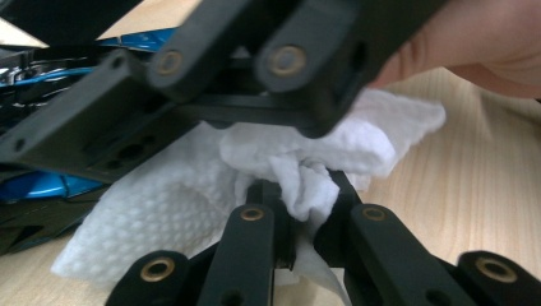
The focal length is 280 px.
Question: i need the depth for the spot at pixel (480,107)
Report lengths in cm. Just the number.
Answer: 17

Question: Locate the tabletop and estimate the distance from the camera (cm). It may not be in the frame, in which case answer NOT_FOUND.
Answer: (474,185), 14 cm

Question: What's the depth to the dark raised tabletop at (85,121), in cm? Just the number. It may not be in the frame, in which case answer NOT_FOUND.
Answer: NOT_FOUND

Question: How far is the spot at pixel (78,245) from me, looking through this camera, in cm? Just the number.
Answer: 7

